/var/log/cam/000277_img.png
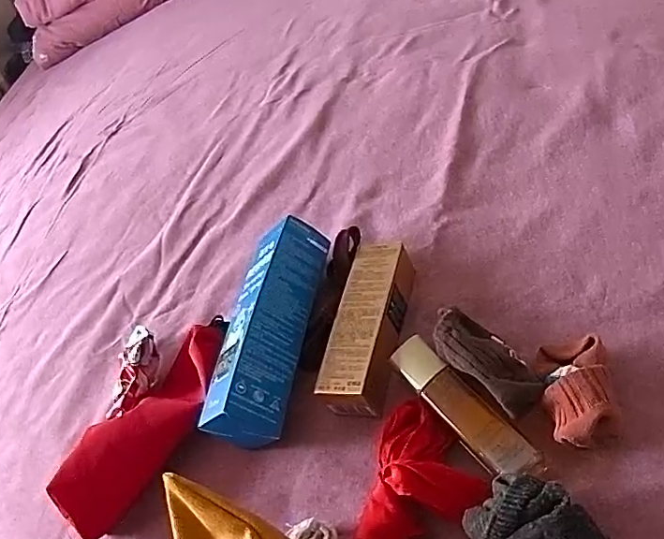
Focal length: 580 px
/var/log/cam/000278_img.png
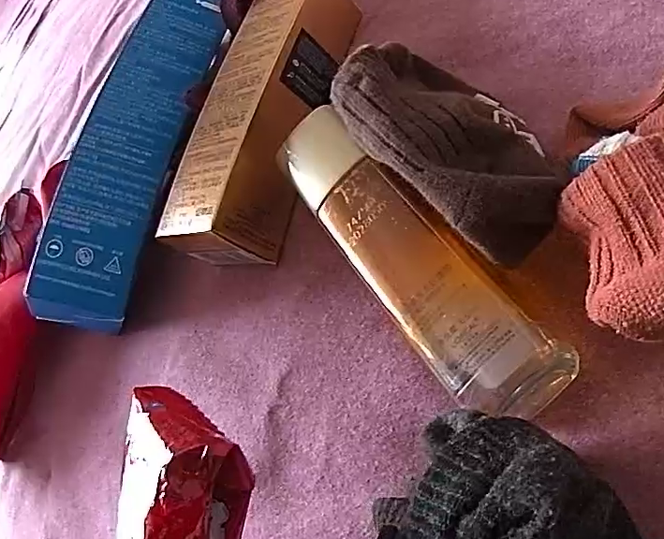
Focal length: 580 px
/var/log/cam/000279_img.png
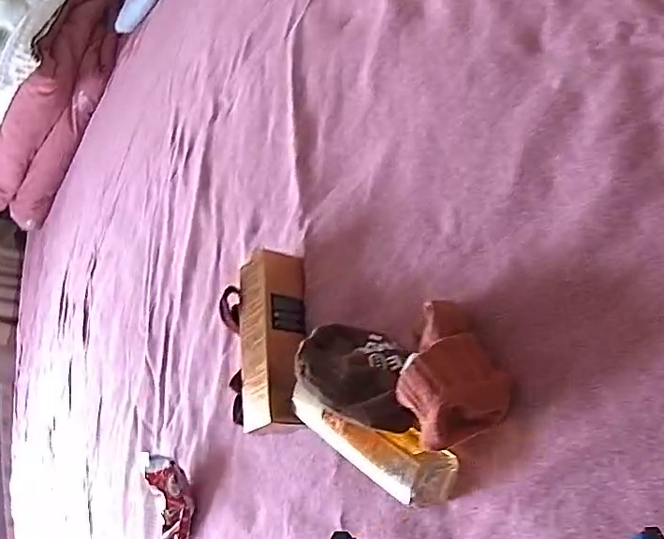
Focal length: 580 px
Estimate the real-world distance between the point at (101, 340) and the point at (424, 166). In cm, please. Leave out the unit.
66
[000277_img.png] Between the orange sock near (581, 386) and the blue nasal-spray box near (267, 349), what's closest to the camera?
orange sock
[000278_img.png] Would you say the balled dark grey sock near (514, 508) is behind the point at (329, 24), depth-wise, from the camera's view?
No.
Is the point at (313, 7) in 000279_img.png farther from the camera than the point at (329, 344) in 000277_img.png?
Yes.
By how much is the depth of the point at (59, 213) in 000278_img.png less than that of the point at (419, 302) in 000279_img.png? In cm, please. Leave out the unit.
11
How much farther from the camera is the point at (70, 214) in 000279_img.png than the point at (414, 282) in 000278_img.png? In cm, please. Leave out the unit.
121
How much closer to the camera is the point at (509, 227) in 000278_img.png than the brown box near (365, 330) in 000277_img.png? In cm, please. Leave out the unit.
26
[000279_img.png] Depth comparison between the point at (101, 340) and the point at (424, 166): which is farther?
point at (101, 340)
